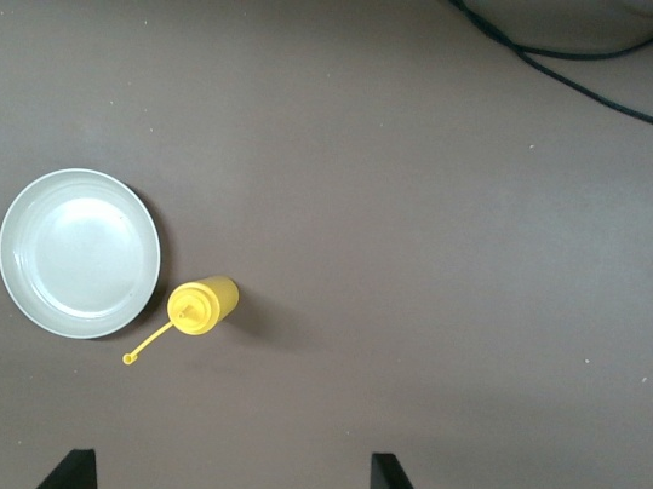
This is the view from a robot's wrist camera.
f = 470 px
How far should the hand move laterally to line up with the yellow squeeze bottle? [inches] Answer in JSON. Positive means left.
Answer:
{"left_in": 1.9}
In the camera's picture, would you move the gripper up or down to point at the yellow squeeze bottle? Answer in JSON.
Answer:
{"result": "up"}
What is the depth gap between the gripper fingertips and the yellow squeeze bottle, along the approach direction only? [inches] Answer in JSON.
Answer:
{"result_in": 9.8}
